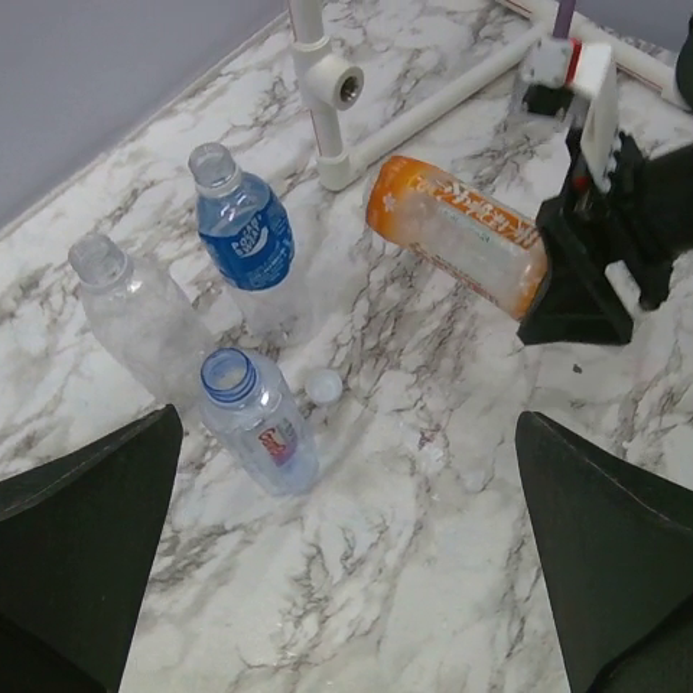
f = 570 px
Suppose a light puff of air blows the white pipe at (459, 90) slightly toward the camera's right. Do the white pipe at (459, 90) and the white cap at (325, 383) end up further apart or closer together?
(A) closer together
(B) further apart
(B)
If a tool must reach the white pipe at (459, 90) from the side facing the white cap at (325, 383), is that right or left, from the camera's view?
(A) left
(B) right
(A)
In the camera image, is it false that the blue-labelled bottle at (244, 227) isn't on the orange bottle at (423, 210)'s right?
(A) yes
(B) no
(B)
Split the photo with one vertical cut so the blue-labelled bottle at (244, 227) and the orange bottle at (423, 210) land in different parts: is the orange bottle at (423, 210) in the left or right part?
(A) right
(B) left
(A)
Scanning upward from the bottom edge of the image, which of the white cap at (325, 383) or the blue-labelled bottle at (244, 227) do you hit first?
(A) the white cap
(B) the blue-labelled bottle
(A)
